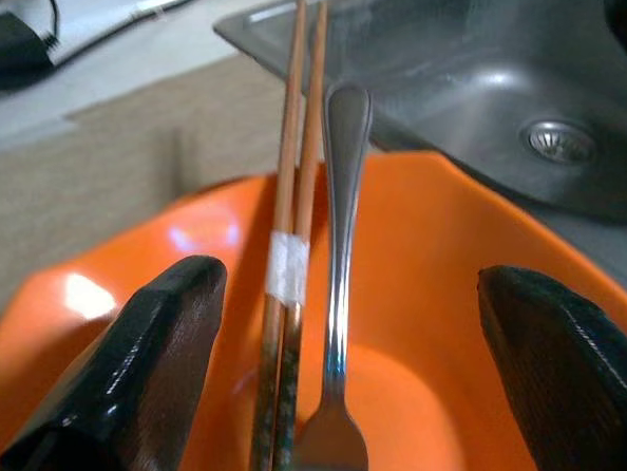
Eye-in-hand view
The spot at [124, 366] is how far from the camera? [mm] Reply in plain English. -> Depth: 61 mm.
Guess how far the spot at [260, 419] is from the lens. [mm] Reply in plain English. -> About 127 mm.
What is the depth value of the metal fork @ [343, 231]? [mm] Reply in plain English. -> I'd say 155 mm.
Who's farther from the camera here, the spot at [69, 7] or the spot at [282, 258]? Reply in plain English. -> The spot at [69, 7], it's more distant.
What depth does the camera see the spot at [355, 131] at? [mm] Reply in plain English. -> It's about 167 mm away.
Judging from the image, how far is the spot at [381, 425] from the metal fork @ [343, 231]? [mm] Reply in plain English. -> Looks like 75 mm.
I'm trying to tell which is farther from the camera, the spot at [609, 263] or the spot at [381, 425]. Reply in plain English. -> The spot at [609, 263] is the more distant one.
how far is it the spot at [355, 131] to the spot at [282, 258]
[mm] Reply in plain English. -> ~59 mm
